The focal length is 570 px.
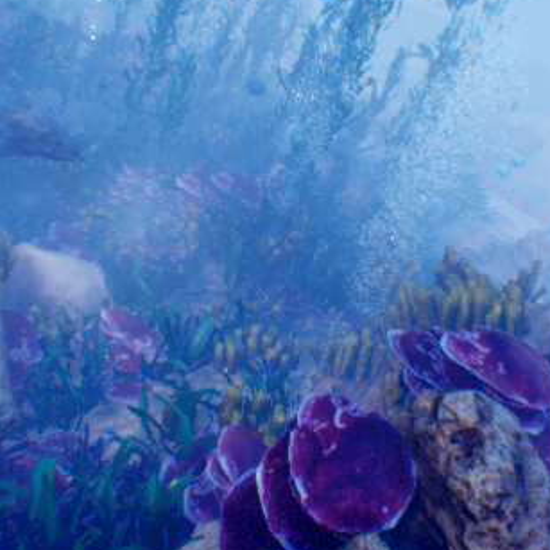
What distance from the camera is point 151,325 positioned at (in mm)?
8194

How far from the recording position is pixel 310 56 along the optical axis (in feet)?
46.2

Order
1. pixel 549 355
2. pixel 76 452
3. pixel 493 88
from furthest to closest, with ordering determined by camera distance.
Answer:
pixel 493 88 > pixel 549 355 > pixel 76 452

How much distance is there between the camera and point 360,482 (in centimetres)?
357

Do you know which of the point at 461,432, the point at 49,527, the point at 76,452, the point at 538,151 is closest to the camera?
the point at 461,432

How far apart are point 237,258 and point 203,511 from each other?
495 cm

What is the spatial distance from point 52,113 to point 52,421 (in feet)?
26.5

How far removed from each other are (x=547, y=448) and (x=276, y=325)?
467 centimetres

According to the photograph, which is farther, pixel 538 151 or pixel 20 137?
pixel 538 151

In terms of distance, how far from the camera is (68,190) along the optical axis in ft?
38.1

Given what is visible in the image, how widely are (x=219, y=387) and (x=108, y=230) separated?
4.03 m

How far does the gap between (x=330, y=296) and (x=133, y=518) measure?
612cm

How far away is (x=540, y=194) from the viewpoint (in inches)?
1167

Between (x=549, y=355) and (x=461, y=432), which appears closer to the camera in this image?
(x=461, y=432)

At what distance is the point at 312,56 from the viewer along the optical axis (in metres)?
13.8

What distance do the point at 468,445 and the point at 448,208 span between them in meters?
16.4

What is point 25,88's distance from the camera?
1308 cm

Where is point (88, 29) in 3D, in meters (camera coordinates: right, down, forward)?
(-5.66, -7.50, 16.82)

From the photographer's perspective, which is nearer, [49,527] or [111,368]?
[49,527]

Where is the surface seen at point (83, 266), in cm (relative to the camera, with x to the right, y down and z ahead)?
(-302, -19, 912)

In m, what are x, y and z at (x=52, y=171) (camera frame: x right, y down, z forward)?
(-4.69, -2.24, 12.02)

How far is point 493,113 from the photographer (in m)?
30.2

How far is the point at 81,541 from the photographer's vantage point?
4.65m
